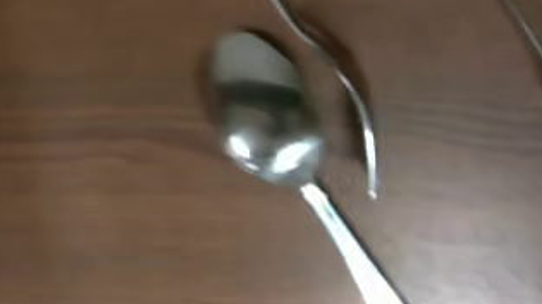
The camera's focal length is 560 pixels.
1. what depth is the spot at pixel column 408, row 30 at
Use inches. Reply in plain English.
Along the camera's viewing axis, the spot at pixel column 408, row 30 is 9.0 in out.
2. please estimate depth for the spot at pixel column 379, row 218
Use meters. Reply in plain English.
The estimated depth of the spot at pixel column 379, row 218 from the camera is 0.256 m.
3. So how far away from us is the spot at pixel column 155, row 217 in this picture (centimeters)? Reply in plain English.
The spot at pixel column 155, row 217 appears at a camera distance of 25.8 cm.
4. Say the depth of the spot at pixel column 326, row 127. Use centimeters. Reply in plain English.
The estimated depth of the spot at pixel column 326, row 127 from the camera is 24.3 cm.
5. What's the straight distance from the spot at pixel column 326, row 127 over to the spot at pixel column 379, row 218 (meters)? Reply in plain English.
The Euclidean distance from the spot at pixel column 326, row 127 to the spot at pixel column 379, row 218 measures 0.048 m.
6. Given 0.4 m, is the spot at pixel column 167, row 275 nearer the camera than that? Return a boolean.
True
